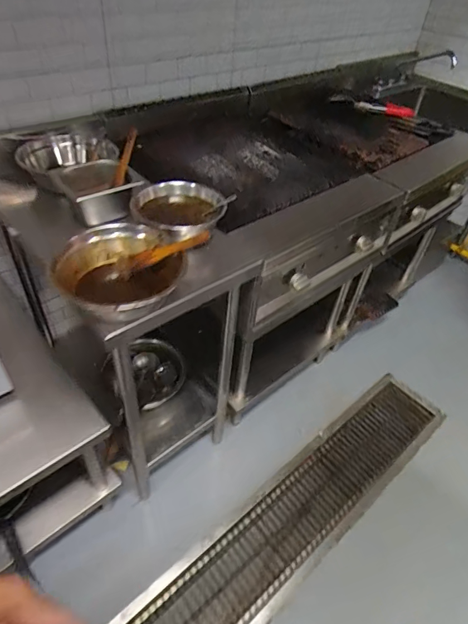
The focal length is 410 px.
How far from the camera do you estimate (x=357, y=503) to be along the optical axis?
1.35 metres

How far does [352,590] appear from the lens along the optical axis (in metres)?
1.17

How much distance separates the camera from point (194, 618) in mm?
1191

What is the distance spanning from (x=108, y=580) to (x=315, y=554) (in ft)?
2.25

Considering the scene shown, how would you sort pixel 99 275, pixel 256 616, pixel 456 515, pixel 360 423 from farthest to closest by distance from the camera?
pixel 360 423 > pixel 456 515 > pixel 256 616 > pixel 99 275

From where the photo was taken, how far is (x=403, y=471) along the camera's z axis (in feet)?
4.75

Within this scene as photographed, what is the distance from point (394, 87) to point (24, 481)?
7.651ft

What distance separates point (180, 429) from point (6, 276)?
2.353ft

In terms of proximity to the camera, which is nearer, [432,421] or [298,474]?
[298,474]

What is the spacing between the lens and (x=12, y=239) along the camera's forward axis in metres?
1.13

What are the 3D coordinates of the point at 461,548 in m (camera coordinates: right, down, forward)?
(0.684, 0.711, 1.238)

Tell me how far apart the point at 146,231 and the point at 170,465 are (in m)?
0.94

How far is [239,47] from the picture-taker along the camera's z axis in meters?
1.43

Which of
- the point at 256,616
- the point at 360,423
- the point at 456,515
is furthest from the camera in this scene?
the point at 360,423

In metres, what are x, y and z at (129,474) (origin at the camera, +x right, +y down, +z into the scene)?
(-0.332, 0.516, 1.310)

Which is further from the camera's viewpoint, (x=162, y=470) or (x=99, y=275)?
(x=162, y=470)

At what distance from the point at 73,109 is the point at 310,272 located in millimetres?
821

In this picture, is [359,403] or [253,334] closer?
[253,334]

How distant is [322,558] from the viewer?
1.25 meters

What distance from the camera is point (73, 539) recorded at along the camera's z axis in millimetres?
1393

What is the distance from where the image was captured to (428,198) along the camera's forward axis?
1.46m

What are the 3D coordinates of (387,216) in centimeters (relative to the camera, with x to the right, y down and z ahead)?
(47.0, -29.2, 126.1)

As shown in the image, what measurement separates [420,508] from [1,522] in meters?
1.24
